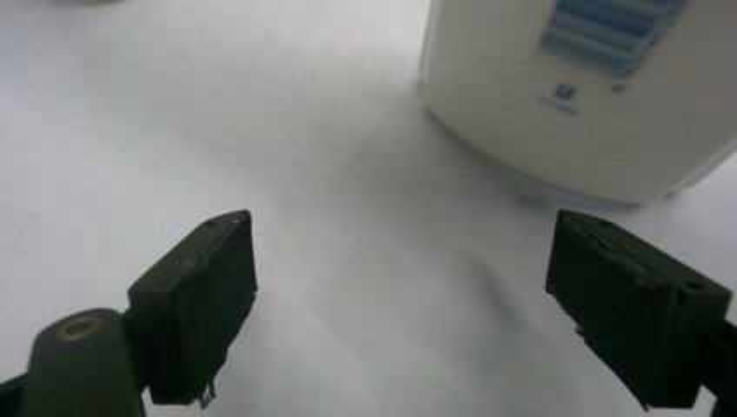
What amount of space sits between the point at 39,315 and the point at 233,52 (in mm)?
126

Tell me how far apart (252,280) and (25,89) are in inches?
6.46

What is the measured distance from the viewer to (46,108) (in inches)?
6.42

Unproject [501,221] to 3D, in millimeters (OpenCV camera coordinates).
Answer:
(46, 5, 129)

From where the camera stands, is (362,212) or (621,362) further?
(362,212)

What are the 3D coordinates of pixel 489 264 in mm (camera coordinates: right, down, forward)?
(40, 19, 123)

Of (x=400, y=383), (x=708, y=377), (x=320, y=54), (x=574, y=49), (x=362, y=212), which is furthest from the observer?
(x=320, y=54)

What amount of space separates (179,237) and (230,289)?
65 mm

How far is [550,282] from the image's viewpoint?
9.2cm

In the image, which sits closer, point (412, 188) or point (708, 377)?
point (708, 377)

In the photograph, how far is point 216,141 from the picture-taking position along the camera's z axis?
0.15m

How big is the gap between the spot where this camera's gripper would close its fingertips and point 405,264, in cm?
1.8

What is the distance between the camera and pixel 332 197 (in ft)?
0.45

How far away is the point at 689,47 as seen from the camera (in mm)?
79

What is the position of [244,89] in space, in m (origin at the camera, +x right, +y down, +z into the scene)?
(-0.053, -0.051, 0.162)

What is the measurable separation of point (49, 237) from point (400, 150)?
13.2 centimetres

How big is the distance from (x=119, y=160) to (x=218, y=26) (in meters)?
0.08

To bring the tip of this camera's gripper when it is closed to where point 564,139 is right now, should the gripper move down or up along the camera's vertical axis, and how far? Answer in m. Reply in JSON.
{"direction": "up", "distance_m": 0.027}

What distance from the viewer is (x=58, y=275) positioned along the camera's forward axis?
12.9 centimetres

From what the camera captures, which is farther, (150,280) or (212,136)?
(212,136)

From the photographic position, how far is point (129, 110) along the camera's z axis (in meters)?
0.16

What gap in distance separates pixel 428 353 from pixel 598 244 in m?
0.06

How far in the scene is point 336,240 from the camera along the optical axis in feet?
0.42

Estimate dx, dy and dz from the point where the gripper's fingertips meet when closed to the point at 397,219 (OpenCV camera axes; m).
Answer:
(0.001, -0.002, 0.020)

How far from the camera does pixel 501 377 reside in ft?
0.36

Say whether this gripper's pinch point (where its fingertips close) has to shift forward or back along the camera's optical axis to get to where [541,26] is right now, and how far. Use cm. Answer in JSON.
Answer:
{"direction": "back", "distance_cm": 2.3}

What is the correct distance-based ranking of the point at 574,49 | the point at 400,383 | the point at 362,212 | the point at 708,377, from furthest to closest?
the point at 362,212
the point at 400,383
the point at 574,49
the point at 708,377
